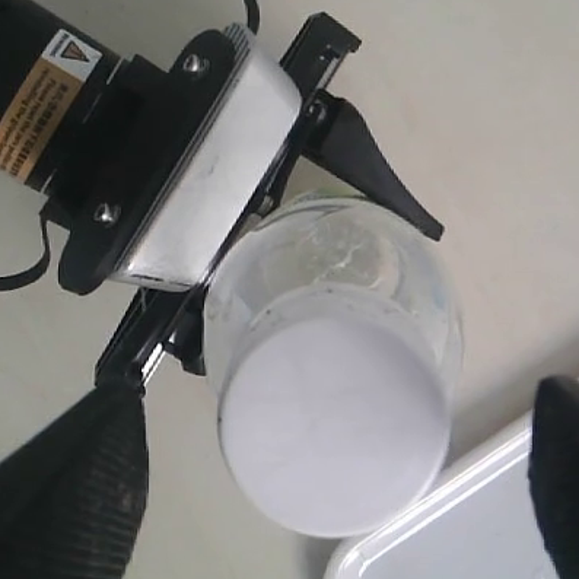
up or down in the picture so the gripper points at the tray at (482, 552)
Answer in a sentence.
Answer: That's a move down.
teleop check: sideways distance from claw to the tray at (482, 552) in inches? Tell me briefly.
Answer: Just about 2.7 inches right.
From the tips of the fingers, how far is it to the white bottle cap at (331, 425) in inches? Answer in a sentence.
Answer: That's about 0.3 inches.
Estimate depth: the tray at (482, 552). I need it in inches. Tell me briefly.
Answer: Roughly 13.2 inches.
